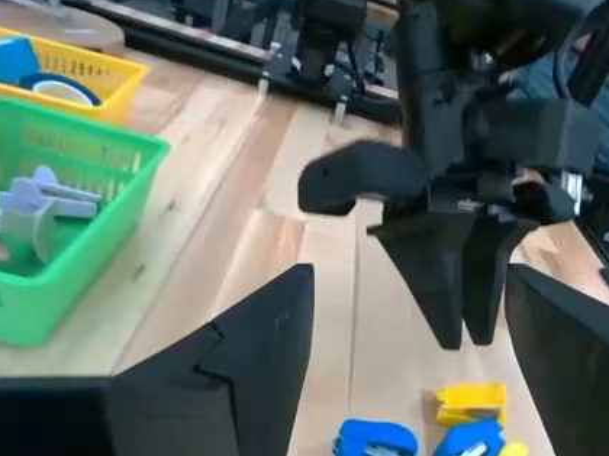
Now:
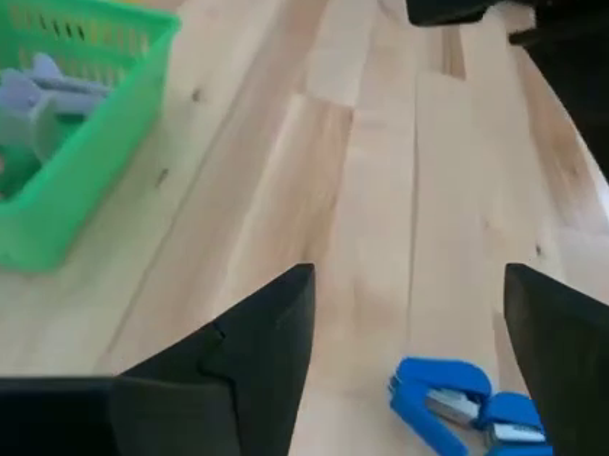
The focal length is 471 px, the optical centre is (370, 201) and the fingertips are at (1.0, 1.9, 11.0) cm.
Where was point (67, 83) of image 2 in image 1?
[64, 190]
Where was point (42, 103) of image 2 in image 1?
[47, 206]
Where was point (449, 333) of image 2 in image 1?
[384, 405]
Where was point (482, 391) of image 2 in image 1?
[410, 448]
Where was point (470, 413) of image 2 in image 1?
out of view
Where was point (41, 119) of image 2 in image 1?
[43, 218]
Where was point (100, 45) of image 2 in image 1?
[97, 162]
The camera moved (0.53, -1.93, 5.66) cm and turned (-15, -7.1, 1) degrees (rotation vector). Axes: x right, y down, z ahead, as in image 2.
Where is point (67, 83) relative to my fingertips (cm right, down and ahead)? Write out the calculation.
In image 1: (64, 190)
Lens distortion: small
Without the rotation = (64, 190) rotated by (15, 7.1, -1) degrees = (130, 73)
Shift in x = 130 - 67 = 63 px
Pixels from centre = 130 - 370 = -240 px
Depth = (focal length * move right - pixels from centre * move ahead) / shift = (471 * 0.53 - (-240) * 5.66) / 63 = (249.63 - (-1358.4)) / 63 = 1608.03 / 63 = 25.5 cm
Right of the camera ≈ -16.6 cm
Down from the camera ≈ -6.5 cm
Offset = (right, down, depth) - fingertips = (-16.6, -6.5, 25.5) - (1.0, 1.9, 11.0) = (-17.6, -8.4, 14.5) cm
Would the fingertips close on that exact spot? no
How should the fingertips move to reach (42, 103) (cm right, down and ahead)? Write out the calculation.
In image 1: (47, 206)
Lens distortion: small
Without the rotation = (47, 206) rotated by (15, 7.1, -1) degrees = (118, 89)
Shift in x = 118 - 42 = 76 px
Pixels from centre = 118 - 370 = -252 px
Depth = (focal length * move right - pixels from centre * move ahead) / shift = (471 * 0.53 - (-252) * 5.66) / 76 = (249.63 - (-1426.32)) / 76 = 1675.95 / 76 = 22.1 cm
Right of the camera ≈ -15.6 cm
Down from the camera ≈ -4.6 cm
Offset = (right, down, depth) - fingertips = (-15.6, -4.6, 22.1) - (1.0, 1.9, 11.0) = (-16.6, -6.5, 11.1) cm
Would the fingertips close on that exact spot? no
